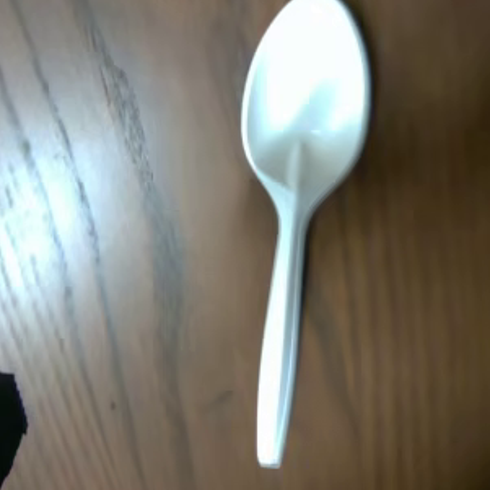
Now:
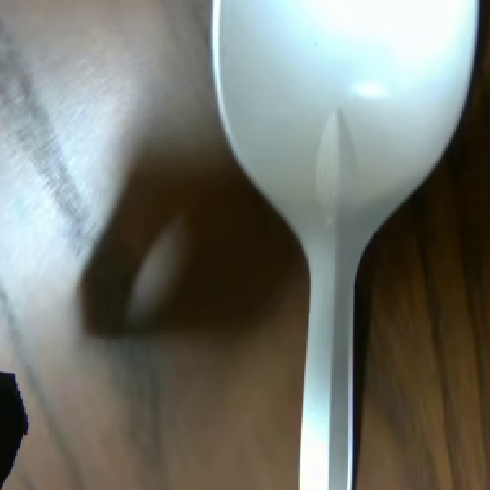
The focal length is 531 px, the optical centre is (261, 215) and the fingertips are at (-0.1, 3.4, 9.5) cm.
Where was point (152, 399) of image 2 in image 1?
[175, 309]
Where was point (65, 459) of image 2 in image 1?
[112, 352]
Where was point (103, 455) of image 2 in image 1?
[139, 347]
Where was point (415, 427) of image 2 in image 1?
[334, 336]
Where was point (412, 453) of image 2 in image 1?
[331, 354]
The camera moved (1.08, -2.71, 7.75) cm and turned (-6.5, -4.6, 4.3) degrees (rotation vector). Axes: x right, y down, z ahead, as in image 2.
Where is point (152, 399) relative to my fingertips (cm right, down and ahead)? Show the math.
Same point in image 1: (175, 309)
Lens distortion: small
Without the rotation = (175, 309) rotated by (6.5, 4.6, -4.3) degrees = (224, 252)
Shift in y = 252 − 399 = -147 px
Pixels from centre = 252 − 215 = 37 px
Depth = (focal length × move down − pixels from centre × move ahead) / shift = (531 × (-2.71) − 37 × 7.75) / (-147) = (-1439.01 − 286.75) / (-147) = -1725.76 / (-147) = 11.7 cm
Right of the camera = (x − centre x) × depth / focal length = (152 − 261) × 11.7 / 531 = -2.4 cm
Down from the camera = (y − centre y) × depth / focal length = (399 − 215) × 11.7 / 531 = 4.1 cm
From the fingertips = (right, down, depth) − fingertips = (-2.4, 4.1, 11.7) − (-0.1, 3.4, 9.5) = (-2.3, 0.7, 2.2) cm
Between the fingers? no
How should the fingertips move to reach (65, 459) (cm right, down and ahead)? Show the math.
Same point in image 1: (112, 352)
Lens distortion: small
Without the rotation = (112, 352) rotated by (6.5, 4.6, -4.3) degrees = (168, 296)
Shift in y = 296 − 459 = -163 px
Pixels from centre = 296 − 215 = 81 px
Depth = (focal length × move down − pixels from centre × move ahead) / shift = (531 × (-2.71) − 81 × 7.75) / (-163) = (-1439.01 − 627.75) / (-163) = -2066.76 / (-163) = 12.7 cm
Right of the camera = (x − centre x) × depth / focal length = (65 − 261) × 12.7 / 531 = -4.7 cm
Down from the camera = (y − centre y) × depth / focal length = (459 − 215) × 12.7 / 531 = 5.8 cm
From the fingertips = (right, down, depth) − fingertips = (-4.7, 5.8, 12.7) − (-0.1, 3.4, 9.5) = (-4.6, 2.4, 3.2) cm
Between the fingers? no
